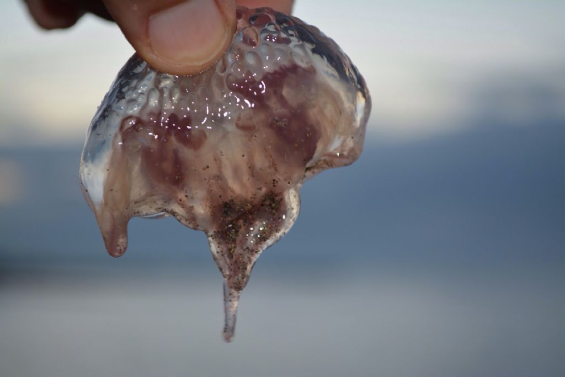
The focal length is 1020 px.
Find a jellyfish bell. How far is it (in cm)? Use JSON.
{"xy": [227, 141], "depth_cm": 19.7}
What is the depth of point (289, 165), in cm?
20.3
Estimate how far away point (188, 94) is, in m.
0.196
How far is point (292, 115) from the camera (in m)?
0.201
